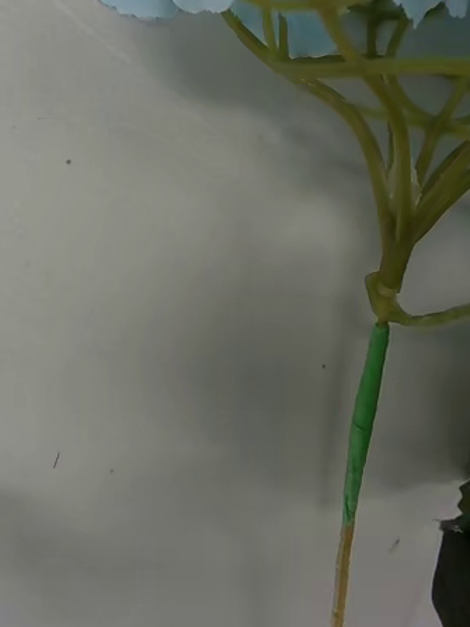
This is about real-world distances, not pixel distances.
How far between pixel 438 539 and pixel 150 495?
7.8 centimetres

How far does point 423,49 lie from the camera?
0.11 m

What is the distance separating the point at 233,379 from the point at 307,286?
2.8cm

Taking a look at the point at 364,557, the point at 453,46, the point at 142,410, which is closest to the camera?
the point at 453,46

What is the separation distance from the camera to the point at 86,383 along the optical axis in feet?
0.42

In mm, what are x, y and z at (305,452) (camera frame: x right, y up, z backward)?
(17, -34, -141)

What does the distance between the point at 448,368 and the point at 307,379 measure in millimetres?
34

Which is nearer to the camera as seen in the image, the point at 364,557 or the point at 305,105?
the point at 305,105

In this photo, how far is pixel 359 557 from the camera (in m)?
0.15

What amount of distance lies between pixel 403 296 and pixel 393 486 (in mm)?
51

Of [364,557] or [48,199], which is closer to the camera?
[48,199]

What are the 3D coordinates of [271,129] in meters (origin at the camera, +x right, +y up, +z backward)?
(0.008, 0.039, -0.113)

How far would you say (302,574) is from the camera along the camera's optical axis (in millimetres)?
154

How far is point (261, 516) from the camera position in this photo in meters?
0.15

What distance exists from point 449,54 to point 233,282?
0.07 m

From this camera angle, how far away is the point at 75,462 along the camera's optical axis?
0.13 m

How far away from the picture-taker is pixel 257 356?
13.0 cm

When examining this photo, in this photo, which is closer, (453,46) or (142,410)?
(453,46)

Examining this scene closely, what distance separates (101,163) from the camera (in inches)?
4.36

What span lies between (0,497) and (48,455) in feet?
0.06

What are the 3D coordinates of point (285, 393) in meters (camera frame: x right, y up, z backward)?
(0.012, -0.019, -0.135)

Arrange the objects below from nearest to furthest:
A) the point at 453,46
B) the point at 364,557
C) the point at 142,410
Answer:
the point at 453,46 < the point at 142,410 < the point at 364,557

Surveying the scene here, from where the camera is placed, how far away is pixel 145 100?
0.353 ft
